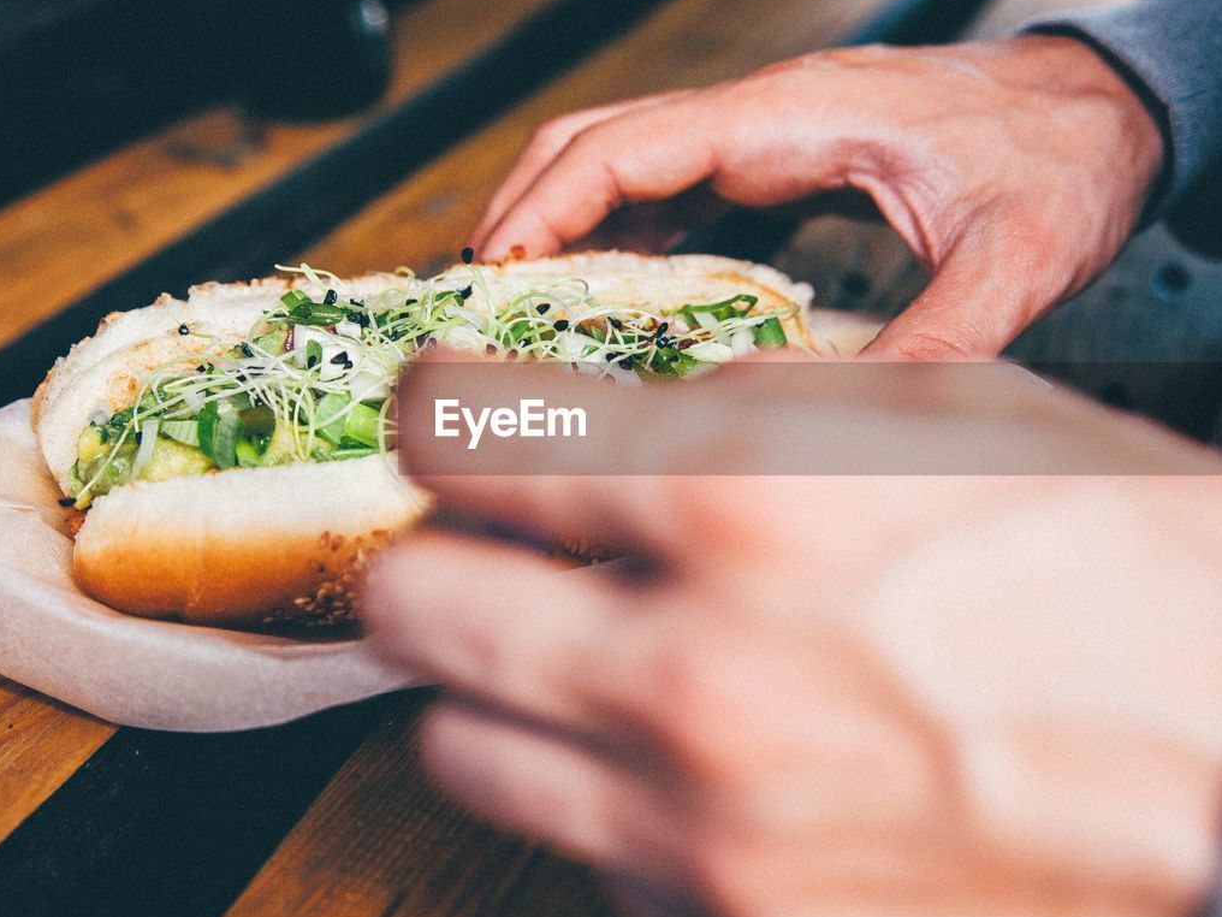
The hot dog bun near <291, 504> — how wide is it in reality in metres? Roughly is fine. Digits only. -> 0.08
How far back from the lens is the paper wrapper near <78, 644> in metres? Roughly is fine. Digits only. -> 0.23
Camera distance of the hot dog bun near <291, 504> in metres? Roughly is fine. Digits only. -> 0.26
